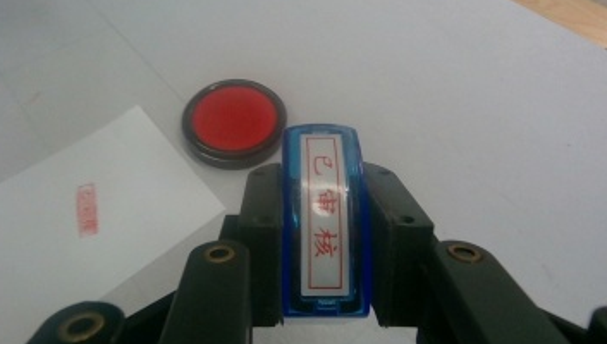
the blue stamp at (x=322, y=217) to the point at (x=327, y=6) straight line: 30 centimetres
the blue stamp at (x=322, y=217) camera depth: 9 centimetres
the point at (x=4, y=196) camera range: 22 centimetres
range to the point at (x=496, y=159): 25 centimetres
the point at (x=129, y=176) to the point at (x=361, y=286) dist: 19 centimetres
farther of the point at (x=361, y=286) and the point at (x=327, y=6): the point at (x=327, y=6)
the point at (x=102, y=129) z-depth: 25 centimetres
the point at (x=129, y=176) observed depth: 23 centimetres
